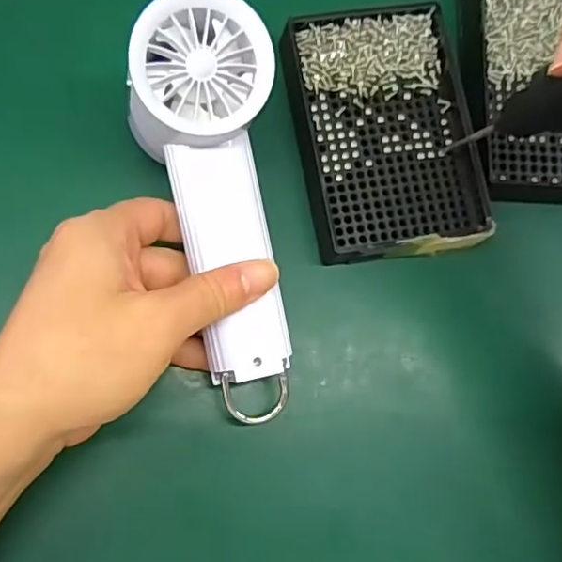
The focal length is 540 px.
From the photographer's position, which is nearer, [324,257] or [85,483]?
[85,483]

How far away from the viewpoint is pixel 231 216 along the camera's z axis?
0.844 ft

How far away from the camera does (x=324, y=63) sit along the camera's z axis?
323 mm

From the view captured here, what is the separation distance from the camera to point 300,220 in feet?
1.07

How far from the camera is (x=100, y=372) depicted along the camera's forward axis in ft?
0.64

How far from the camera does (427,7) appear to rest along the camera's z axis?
1.114ft

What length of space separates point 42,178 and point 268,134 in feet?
0.44

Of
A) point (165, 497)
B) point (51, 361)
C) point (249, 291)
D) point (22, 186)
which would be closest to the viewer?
point (51, 361)

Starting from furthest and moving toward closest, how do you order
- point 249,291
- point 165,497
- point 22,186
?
point 22,186 → point 165,497 → point 249,291

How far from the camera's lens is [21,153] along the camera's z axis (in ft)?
1.00

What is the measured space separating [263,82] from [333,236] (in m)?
0.09

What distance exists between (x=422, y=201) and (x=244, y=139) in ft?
0.37

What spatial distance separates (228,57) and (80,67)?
4.42 inches

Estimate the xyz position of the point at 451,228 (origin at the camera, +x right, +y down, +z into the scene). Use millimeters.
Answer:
(90, -27, 321)

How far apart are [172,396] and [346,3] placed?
262 mm

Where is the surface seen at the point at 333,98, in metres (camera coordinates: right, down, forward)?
(0.026, -0.100, 0.322)

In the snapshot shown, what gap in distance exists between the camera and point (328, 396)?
297 millimetres

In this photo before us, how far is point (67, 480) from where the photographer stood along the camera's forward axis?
261mm

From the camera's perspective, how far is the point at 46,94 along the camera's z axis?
311 millimetres

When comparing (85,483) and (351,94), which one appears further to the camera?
(351,94)

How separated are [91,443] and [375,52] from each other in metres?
0.27

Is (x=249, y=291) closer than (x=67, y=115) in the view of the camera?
Yes

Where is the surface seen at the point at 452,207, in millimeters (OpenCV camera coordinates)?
(91, -39, 324)
